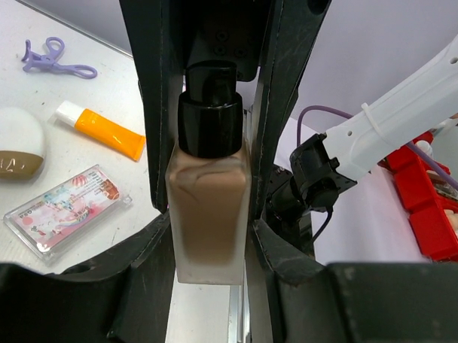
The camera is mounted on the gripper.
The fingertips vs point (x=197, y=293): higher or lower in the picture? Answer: higher
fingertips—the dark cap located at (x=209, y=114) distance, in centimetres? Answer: 6.6cm
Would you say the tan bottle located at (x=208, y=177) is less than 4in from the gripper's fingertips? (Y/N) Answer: Y
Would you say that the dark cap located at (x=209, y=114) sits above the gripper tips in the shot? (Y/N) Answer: Y
